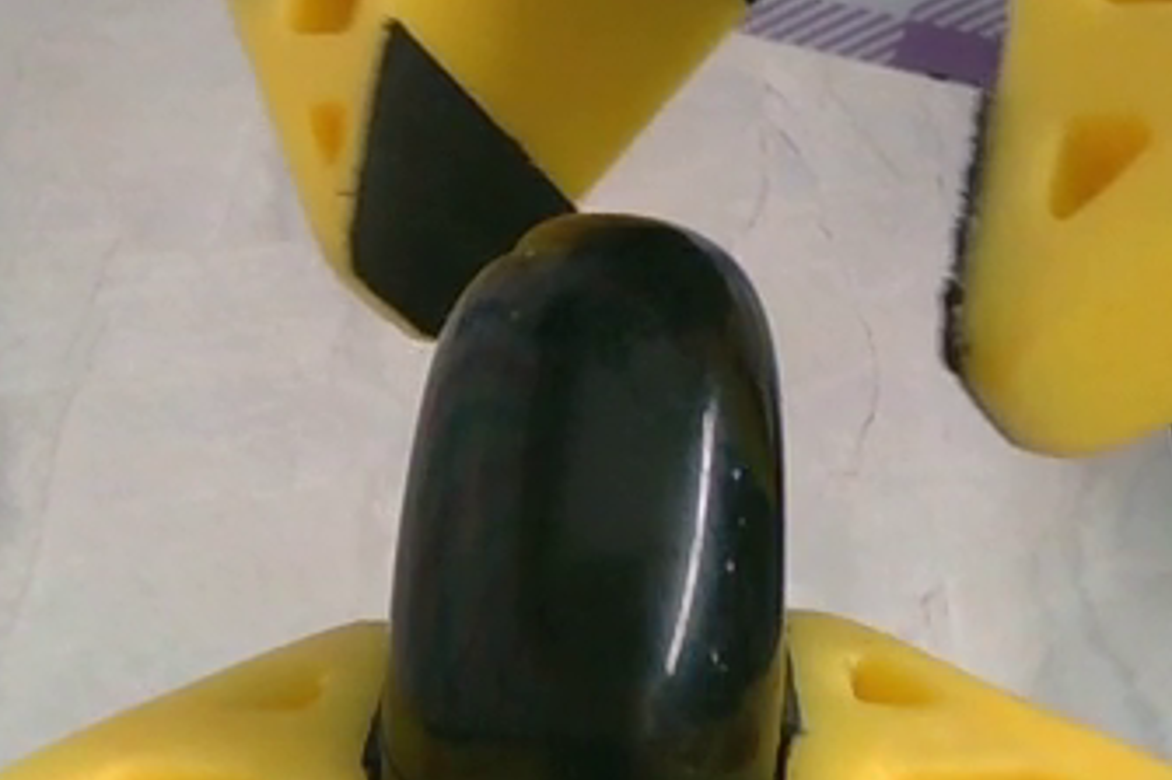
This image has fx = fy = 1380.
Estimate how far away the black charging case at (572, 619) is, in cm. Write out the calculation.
Physical size ≈ 1.9 cm
Opposite edges: (390, 619), (785, 619)
Size in pixels = 785 - 390 = 395 px
Depth = focal length * physical size / size in pixels = 1380 * 1.9 / 395 = 6.6 cm
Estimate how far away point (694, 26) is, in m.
0.148
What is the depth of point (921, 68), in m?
0.744
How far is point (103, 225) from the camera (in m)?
0.493
